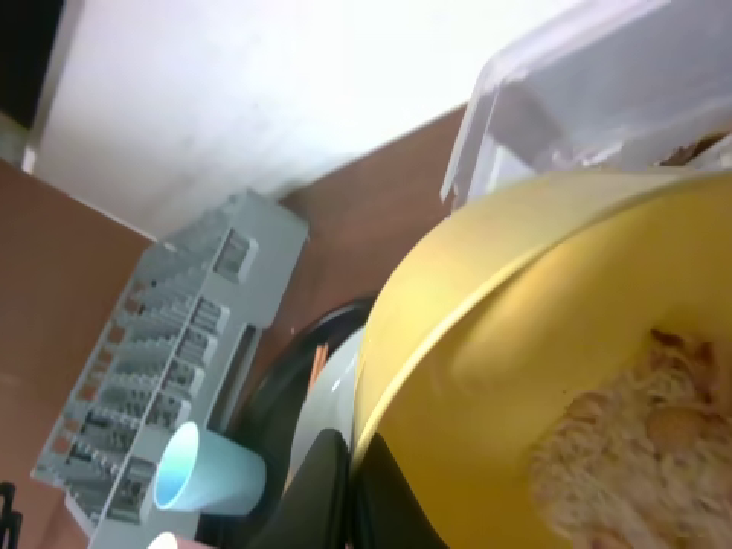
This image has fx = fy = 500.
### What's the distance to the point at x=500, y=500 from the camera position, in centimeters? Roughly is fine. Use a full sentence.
The distance from the camera to the point at x=500, y=500 is 14 centimeters.

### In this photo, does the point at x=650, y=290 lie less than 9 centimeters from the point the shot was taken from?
No

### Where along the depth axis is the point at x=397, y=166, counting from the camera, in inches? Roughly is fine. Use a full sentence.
In this image, the depth of the point at x=397, y=166 is roughly 23 inches.

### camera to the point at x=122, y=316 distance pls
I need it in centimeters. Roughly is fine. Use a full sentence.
The distance from the camera to the point at x=122, y=316 is 95 centimeters.

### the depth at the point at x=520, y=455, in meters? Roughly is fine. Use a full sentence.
The point at x=520, y=455 appears at a camera distance of 0.15 meters.

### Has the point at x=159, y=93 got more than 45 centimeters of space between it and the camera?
Yes

